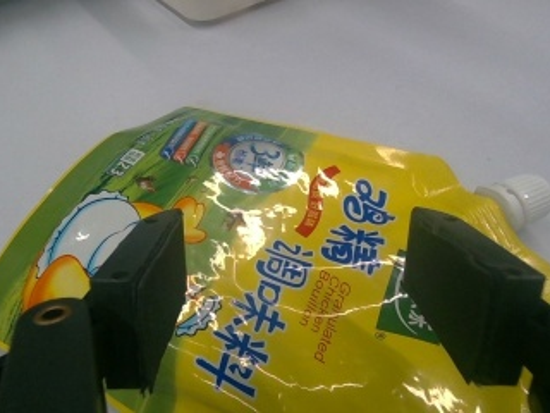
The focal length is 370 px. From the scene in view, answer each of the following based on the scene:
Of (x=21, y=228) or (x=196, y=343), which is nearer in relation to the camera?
(x=196, y=343)

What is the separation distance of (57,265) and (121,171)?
0.048m

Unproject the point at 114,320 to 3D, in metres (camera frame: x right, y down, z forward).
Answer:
(-0.028, 0.020, 0.064)

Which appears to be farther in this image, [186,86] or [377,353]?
[186,86]

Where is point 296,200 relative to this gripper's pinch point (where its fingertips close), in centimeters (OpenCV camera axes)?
(0.3, -0.9, 4.3)

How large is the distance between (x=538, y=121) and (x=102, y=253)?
230 millimetres

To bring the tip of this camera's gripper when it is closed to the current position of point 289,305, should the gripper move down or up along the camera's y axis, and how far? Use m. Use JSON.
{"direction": "down", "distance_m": 0.027}

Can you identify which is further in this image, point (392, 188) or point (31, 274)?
point (392, 188)

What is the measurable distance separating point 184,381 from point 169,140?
0.109 m

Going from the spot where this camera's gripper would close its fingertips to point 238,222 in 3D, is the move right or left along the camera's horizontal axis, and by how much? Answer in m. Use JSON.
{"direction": "left", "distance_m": 0.020}

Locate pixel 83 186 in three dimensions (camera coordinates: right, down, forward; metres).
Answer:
(-0.083, -0.009, 0.159)

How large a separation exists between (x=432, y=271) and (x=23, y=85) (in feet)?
0.949

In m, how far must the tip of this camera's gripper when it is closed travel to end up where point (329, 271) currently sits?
0.031

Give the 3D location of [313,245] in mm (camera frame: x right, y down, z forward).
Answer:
(15, 15, 143)

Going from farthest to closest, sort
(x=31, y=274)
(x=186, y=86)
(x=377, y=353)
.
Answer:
(x=186, y=86), (x=31, y=274), (x=377, y=353)

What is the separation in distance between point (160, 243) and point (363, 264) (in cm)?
8.1

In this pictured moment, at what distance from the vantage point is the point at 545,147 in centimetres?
19.5

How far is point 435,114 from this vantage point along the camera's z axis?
21.5 centimetres

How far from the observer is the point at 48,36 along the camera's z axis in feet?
0.978

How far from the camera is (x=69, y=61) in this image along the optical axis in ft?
0.894

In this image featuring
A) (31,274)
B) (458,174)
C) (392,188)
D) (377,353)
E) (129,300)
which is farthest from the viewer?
(458,174)

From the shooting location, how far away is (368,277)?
0.132 metres

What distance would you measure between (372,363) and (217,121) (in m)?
0.136

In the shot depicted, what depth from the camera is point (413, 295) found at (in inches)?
3.71

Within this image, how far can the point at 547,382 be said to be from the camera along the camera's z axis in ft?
0.203

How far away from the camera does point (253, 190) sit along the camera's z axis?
6.24 inches

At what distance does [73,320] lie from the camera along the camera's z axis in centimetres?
6.0
